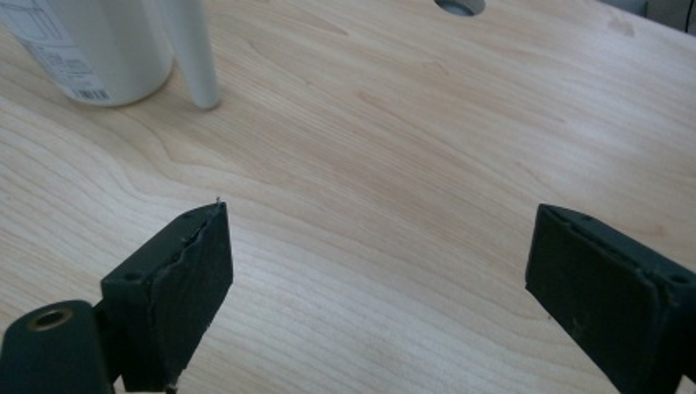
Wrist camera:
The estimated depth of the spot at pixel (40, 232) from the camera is 0.179 meters.
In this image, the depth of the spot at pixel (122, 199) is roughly 0.193 meters.
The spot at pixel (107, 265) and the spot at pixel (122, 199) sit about 0.037 meters from each other.
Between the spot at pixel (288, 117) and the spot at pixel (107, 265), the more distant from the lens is the spot at pixel (288, 117).
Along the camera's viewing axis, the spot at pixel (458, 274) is 0.195 meters out.
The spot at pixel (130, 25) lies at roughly 0.183 meters from the camera.
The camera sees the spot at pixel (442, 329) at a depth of 0.180 meters.
